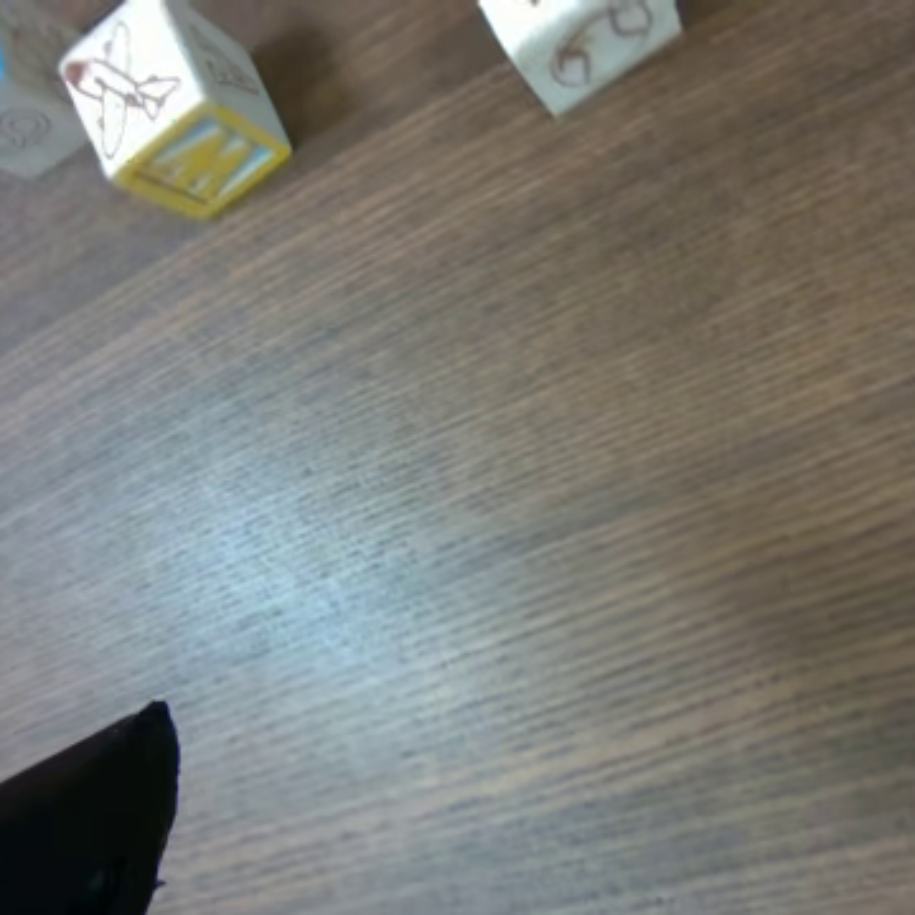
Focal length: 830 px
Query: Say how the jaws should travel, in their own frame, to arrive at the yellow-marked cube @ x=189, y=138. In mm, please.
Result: Left: 83 millimetres, up: 60 millimetres, forward: 116 millimetres
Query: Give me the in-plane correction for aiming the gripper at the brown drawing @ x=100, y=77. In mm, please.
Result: Left: 102 millimetres, up: 72 millimetres
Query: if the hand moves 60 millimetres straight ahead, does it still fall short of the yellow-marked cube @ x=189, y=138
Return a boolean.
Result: True
